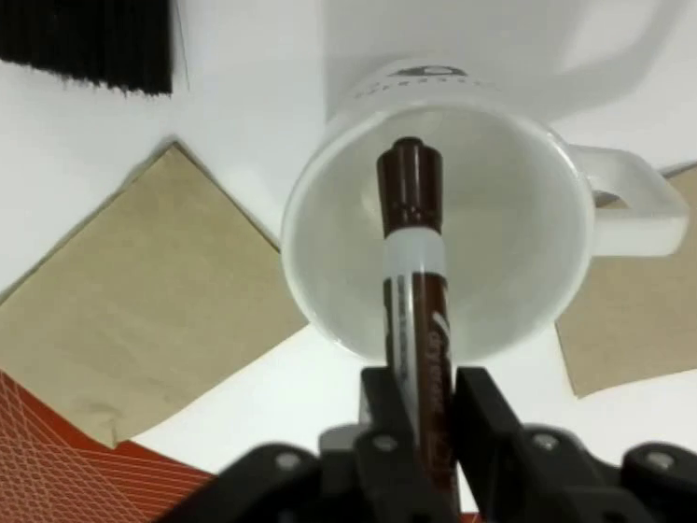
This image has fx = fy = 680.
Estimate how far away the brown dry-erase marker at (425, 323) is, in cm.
16.5
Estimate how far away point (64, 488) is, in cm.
85.5
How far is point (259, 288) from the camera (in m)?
0.328
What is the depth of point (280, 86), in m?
0.271
